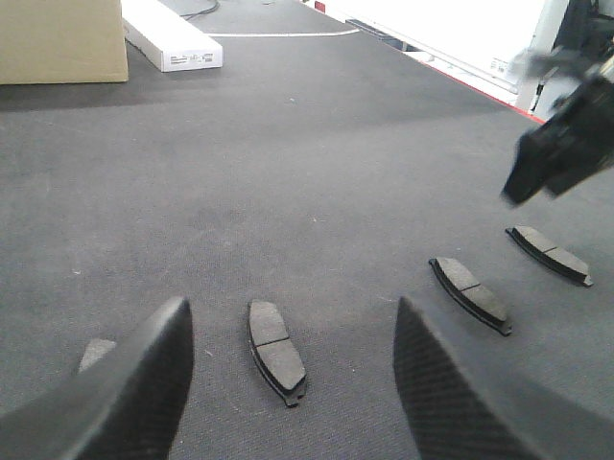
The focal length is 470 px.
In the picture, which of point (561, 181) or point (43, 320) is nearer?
point (561, 181)

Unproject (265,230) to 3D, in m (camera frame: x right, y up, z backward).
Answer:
(-0.038, -0.025, -0.576)

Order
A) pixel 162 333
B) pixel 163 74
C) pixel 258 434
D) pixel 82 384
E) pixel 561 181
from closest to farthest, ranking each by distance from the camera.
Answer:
1. pixel 82 384
2. pixel 162 333
3. pixel 258 434
4. pixel 561 181
5. pixel 163 74

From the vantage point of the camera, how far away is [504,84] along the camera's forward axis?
3.586 feet

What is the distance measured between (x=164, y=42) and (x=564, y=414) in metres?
1.075

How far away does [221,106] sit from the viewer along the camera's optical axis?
88.8 centimetres

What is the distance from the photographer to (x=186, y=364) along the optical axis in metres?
0.118

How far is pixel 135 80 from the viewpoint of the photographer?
956 millimetres

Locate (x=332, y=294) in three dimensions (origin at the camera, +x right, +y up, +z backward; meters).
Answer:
(0.038, -0.089, -0.495)

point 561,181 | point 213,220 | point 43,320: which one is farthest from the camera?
point 213,220

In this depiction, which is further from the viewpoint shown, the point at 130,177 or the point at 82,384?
the point at 130,177

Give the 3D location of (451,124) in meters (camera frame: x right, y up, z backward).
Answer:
(0.303, 0.167, -0.929)

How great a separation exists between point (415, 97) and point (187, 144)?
54.2 centimetres

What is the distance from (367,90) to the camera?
1.047 m

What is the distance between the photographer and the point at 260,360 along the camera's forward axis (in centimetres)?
40.7

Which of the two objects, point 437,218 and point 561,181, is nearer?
point 561,181

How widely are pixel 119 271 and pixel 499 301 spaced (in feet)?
1.307

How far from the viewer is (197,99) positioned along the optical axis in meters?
0.909

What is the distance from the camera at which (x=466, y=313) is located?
49.3 cm

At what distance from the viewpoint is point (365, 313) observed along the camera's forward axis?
1.567 ft

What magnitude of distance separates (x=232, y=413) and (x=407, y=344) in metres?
0.301
